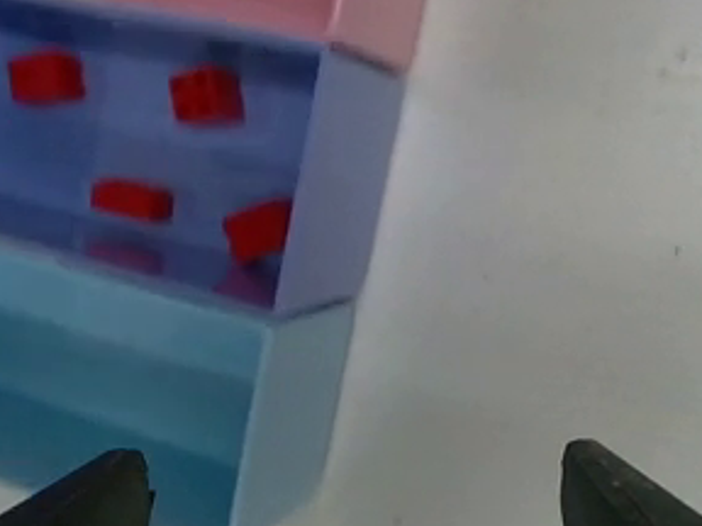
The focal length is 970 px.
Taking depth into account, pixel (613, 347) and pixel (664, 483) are 0.047 m apart.
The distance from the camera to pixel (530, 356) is 0.310 m.
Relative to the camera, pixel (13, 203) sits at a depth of 0.368 m.
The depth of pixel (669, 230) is 0.294 m.
